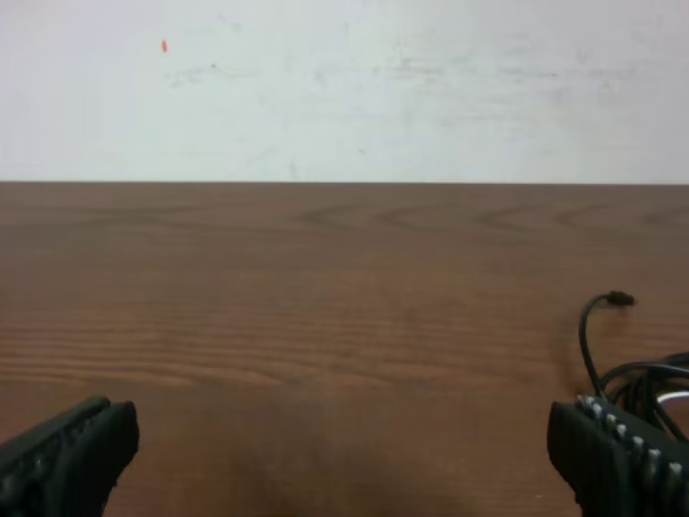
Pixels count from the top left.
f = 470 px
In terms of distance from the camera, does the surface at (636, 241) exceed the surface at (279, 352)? yep
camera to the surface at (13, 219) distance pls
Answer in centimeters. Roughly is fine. 53 cm
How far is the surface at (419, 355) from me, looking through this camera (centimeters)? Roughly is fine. 35 cm
